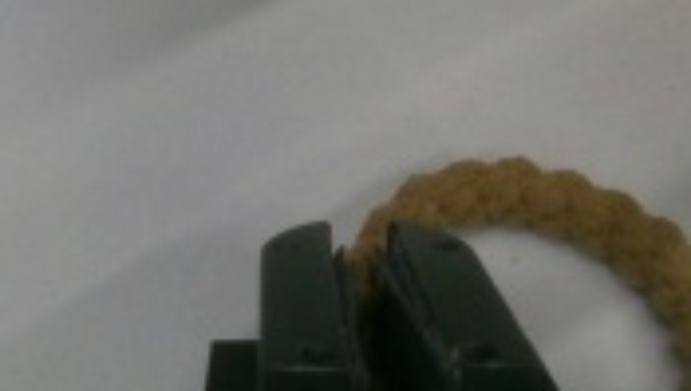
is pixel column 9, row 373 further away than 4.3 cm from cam yes
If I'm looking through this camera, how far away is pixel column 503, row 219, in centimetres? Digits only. 11.2
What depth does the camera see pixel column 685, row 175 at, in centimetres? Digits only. 13.4
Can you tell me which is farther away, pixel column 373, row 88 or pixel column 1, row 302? pixel column 373, row 88
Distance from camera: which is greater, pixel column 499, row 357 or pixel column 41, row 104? pixel column 41, row 104
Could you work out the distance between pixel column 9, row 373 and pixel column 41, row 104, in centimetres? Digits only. 4.1
